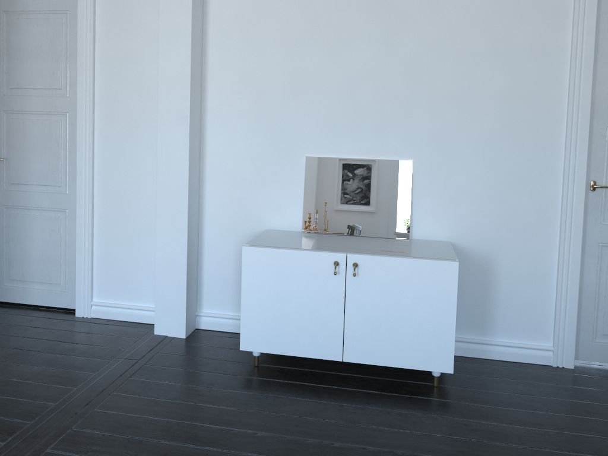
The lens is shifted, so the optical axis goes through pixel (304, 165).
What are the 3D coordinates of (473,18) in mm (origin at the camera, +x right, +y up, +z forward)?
(1051, 911, 3241)

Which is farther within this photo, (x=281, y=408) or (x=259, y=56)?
(x=259, y=56)

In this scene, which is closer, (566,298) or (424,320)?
(424,320)

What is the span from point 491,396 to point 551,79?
6.14 ft

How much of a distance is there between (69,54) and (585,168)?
3.56 m

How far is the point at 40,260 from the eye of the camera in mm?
3947

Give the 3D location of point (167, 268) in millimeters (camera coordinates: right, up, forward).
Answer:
(-909, -687, 3487)

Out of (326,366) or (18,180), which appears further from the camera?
(18,180)

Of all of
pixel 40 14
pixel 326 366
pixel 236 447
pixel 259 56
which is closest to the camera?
pixel 236 447

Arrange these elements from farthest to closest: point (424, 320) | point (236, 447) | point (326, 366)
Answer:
point (326, 366)
point (424, 320)
point (236, 447)

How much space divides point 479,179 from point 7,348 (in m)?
3.13

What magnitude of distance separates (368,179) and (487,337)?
1.26 meters

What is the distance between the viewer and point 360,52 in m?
3.38

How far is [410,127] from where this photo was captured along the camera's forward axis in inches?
132

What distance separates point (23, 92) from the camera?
391 cm

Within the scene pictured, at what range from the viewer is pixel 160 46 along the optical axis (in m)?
3.42

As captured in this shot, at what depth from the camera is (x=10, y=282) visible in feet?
13.2

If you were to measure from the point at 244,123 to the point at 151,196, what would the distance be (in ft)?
2.81

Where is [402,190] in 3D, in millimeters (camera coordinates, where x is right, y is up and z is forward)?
(633, -158, 3349)

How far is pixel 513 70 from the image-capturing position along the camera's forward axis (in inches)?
127

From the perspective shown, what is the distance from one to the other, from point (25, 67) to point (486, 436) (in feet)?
12.5

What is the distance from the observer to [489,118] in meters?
3.25

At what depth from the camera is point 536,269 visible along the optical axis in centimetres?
325
